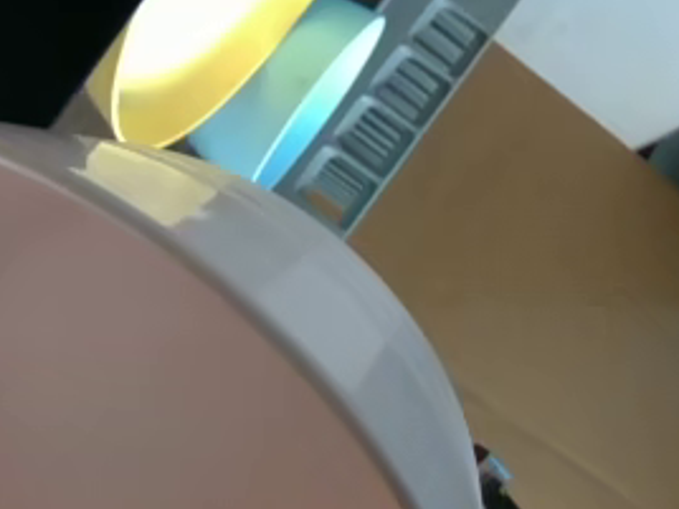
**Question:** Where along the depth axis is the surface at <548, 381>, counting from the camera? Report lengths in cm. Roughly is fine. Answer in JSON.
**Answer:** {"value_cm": 109}

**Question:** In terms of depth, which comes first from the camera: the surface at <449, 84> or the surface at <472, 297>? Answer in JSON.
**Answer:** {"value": "surface at <449, 84>"}

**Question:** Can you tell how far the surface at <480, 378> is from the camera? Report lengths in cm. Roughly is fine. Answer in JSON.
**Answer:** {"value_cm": 108}

